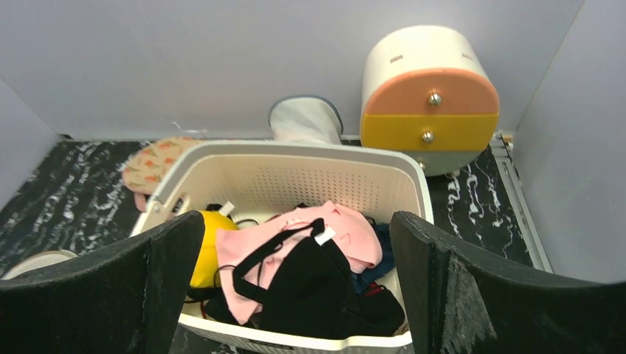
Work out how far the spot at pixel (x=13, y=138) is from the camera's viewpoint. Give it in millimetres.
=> ~770 millimetres
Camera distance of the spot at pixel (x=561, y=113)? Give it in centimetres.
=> ~55.5 centimetres
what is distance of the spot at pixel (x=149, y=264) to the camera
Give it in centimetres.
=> ~9.7 centimetres
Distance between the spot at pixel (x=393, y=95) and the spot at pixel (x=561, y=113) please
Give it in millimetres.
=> ~310 millimetres
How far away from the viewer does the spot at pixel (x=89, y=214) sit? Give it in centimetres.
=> ~68.6 centimetres
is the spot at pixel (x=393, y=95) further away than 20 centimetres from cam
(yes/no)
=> yes
